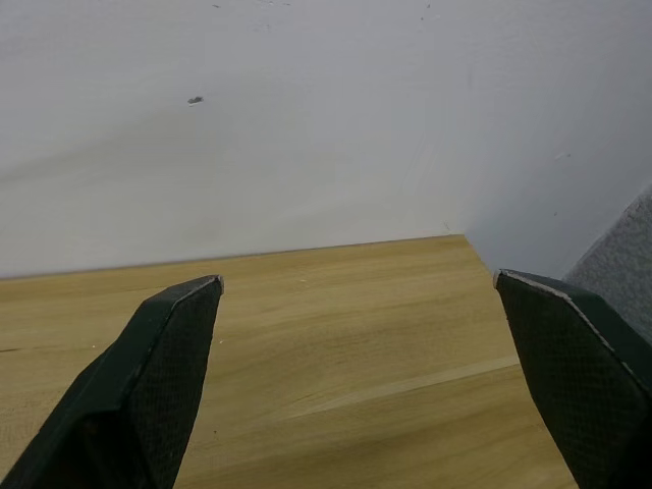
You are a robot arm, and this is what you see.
In this image, the depth of pixel (109, 411) is roughly 0.06 m.
The estimated distance from pixel (167, 342) to pixel (611, 405) is 0.08 m.
The distance of pixel (576, 346) from pixel (109, 411) is about 0.08 m.
Going straight from pixel (155, 339) to pixel (595, 398) covers 0.08 m.
Pixel (576, 346) appears at a camera distance of 0.07 m.
The estimated depth of pixel (611, 405) from the camera is 0.06 m.
Pixel (155, 339) lies at roughly 0.07 m from the camera.
